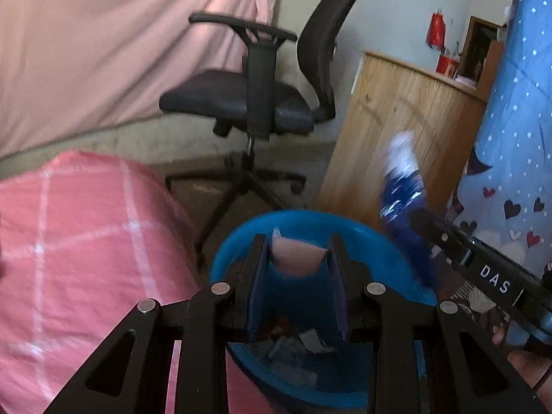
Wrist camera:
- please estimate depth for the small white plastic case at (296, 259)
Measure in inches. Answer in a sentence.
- In camera coordinates, the small white plastic case at (296, 259) has a depth of 4.6 in.
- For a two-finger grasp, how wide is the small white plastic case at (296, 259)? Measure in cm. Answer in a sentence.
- To fit around the small white plastic case at (296, 259), the fingers should spread 2.6 cm.
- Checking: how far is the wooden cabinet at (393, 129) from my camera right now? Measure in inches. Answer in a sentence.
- The z-distance from the camera to the wooden cabinet at (393, 129) is 23.6 in.
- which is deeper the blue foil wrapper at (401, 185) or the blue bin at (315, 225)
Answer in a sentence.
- Out of the blue foil wrapper at (401, 185) and the blue bin at (315, 225), the one further from the camera is the blue bin.
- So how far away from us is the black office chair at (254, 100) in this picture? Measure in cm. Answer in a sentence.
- From where the picture was taken, the black office chair at (254, 100) is about 50.9 cm away.
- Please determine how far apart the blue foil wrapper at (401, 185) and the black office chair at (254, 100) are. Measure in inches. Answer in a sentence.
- The blue foil wrapper at (401, 185) and the black office chair at (254, 100) are 15.9 in apart.
